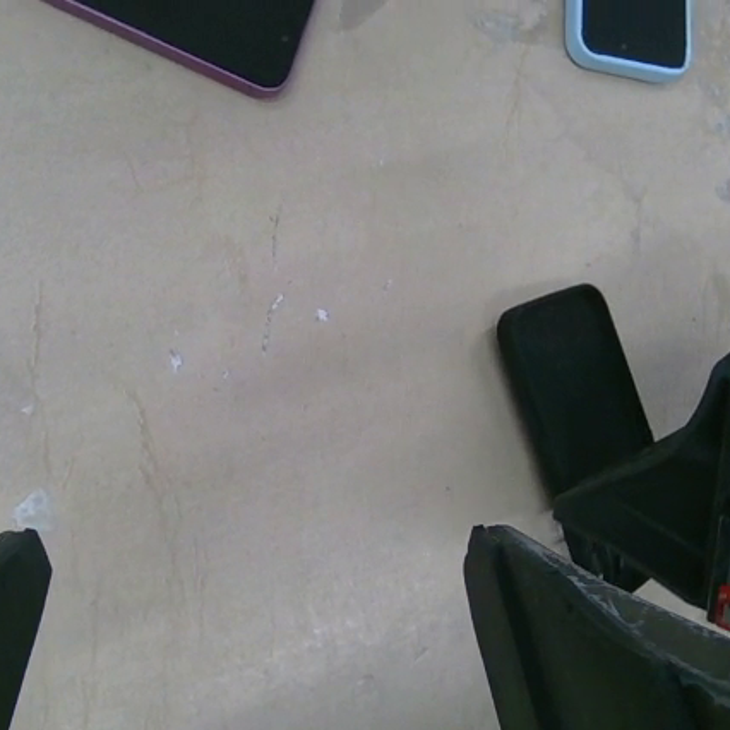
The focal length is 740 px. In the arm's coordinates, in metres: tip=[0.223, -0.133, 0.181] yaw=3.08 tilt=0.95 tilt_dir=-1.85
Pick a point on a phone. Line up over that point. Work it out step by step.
Phone: at (626, 35)
Where the gripper would land: (158, 509)
Offset right in the image ≈ 0.238 m
Offset up in the image ≈ 0.250 m
Image right, in the arm's axes = (cos(yaw), sin(yaw)) = (cos(3.08), sin(3.08)) = (-0.998, 0.062)
Image up, in the arm's axes = (-sin(yaw), cos(yaw)) = (-0.062, -0.998)
Move = offset right × image right + offset up × image up = 0.238 × (-0.998, 0.062) + 0.250 × (-0.062, -0.998) = (-0.253, -0.235) m
Target = tip + move = (0.223, -0.133) + (-0.253, -0.235) = (-0.030, -0.368) m
Length of the move = √((-0.253)² + (-0.235)²) = 0.345 m
Lined up already (within 0.02 m)? 0.345 ≥ 0.02, so no
